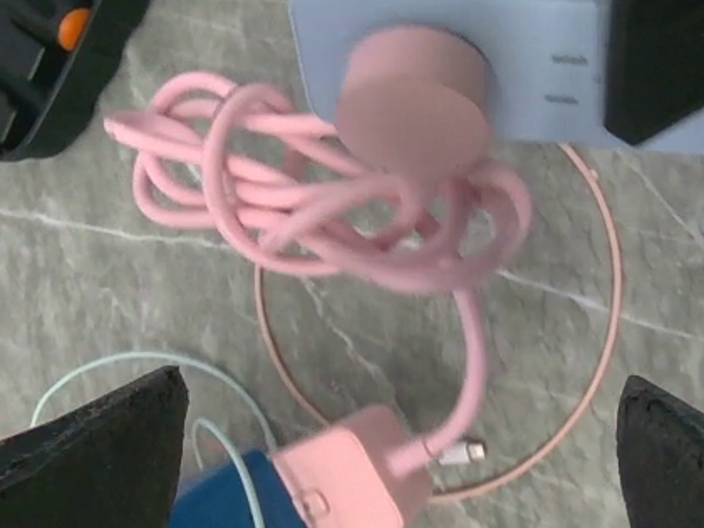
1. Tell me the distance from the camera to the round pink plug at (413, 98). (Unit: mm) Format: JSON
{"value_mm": 160}
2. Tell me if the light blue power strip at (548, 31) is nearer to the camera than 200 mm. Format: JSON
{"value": true}
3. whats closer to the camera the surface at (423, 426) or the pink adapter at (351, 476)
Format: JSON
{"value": "pink adapter at (351, 476)"}
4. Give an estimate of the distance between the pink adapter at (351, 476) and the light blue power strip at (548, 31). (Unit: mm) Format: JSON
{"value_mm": 166}
